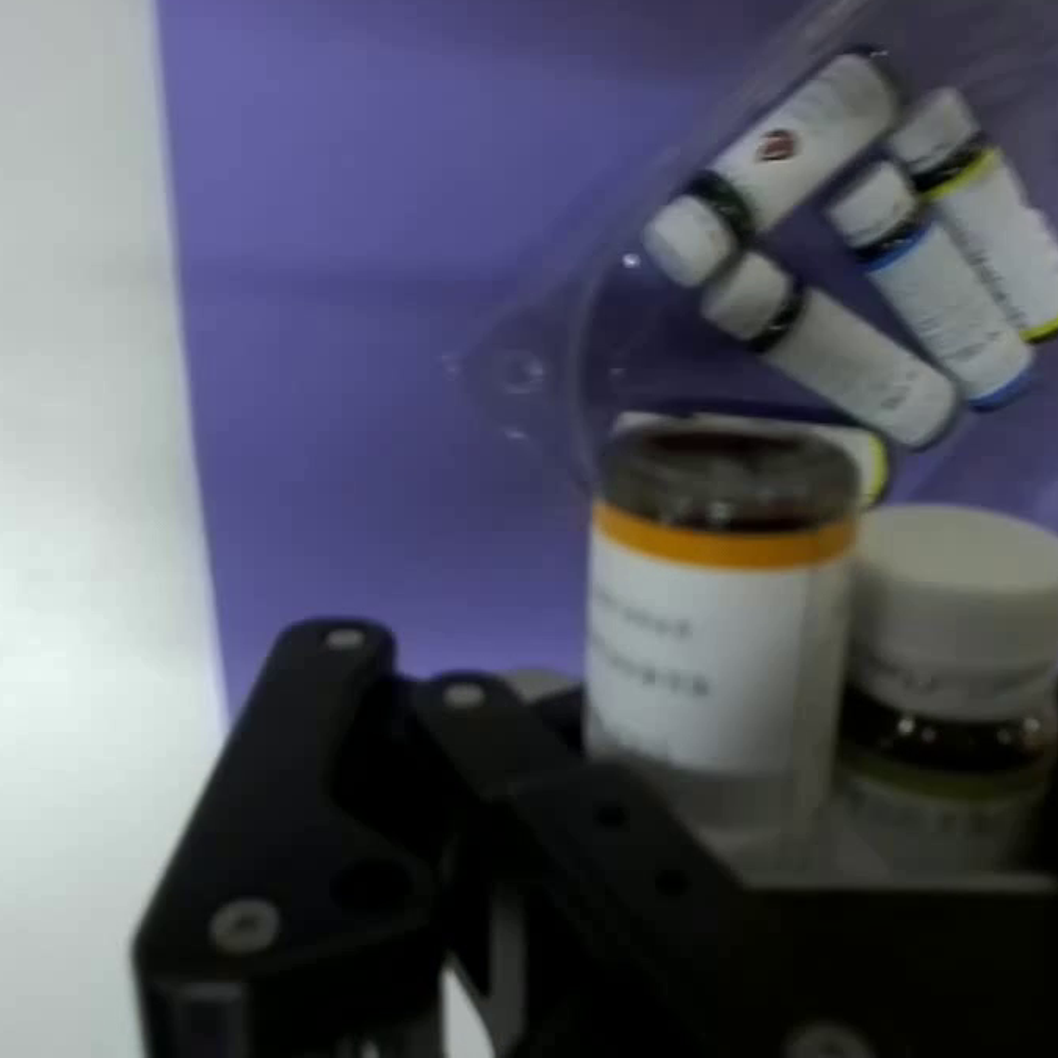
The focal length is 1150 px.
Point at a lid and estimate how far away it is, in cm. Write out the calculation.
Pixel: (936, 127)
Opposite edges: (898, 159), (964, 104)
Span in pixels = √((964 - 898)² + (159 - 104)²) = 86 px
Actual span ≈ 2.3 cm
Depth = focal length × actual span / span in pixels = 1150 × 2.3 / 86 = 30.8 cm
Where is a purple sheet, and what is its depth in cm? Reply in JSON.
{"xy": [413, 96], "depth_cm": 30.1}
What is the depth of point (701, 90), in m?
0.321
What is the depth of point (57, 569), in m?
0.297
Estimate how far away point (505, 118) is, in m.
0.309
